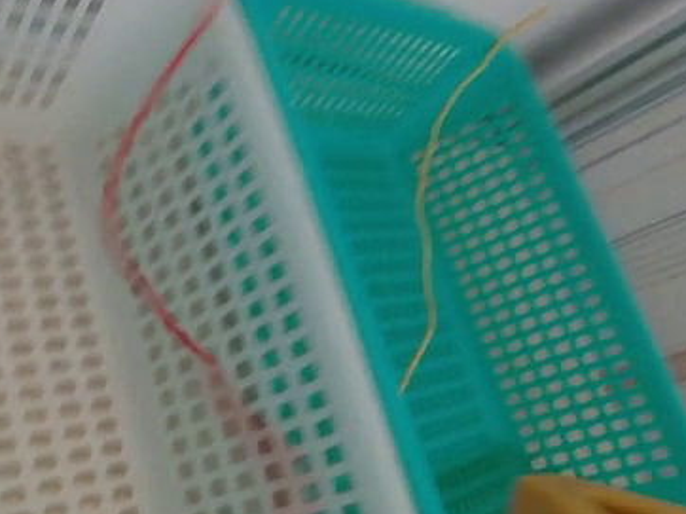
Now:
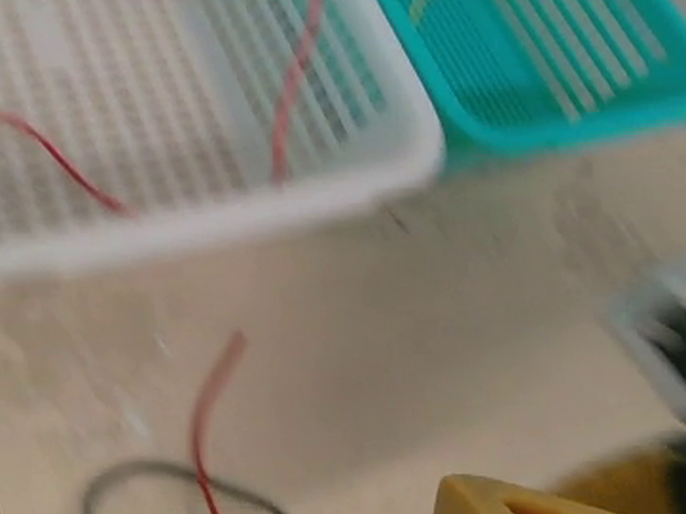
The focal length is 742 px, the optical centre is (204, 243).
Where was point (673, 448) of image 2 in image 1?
out of view
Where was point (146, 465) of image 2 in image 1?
out of view
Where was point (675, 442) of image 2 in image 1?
out of view
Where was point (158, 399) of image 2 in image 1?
out of view
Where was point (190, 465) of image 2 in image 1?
out of view
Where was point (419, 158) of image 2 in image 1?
out of view
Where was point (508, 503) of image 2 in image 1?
on the gripper
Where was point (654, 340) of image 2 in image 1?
out of view
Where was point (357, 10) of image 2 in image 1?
out of view
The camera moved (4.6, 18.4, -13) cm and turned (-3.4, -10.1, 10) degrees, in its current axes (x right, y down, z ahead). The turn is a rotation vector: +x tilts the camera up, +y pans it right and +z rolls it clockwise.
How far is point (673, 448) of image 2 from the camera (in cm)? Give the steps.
Match in image 1: out of view, so can't triangulate
Estimated depth ≈ 24.7 cm
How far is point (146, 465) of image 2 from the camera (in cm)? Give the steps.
Match in image 1: out of view, so can't triangulate
Estimated depth ≈ 33.4 cm
